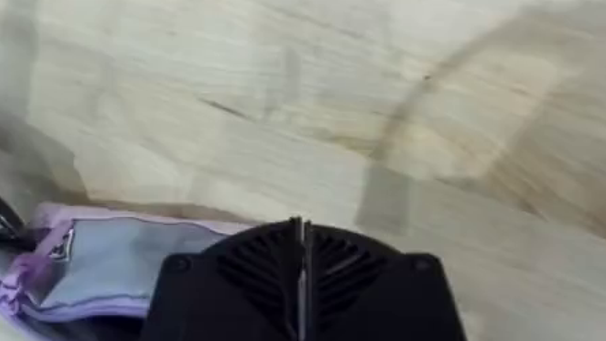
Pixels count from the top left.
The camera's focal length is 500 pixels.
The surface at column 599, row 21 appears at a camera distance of 24.1 cm.
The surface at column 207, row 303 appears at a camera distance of 14.7 cm.
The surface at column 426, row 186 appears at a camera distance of 28.1 cm.
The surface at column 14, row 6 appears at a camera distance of 36.5 cm.
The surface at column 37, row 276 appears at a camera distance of 28.3 cm.
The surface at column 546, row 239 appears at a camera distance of 26.3 cm.
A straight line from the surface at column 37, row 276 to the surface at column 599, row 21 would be 32.5 cm long.
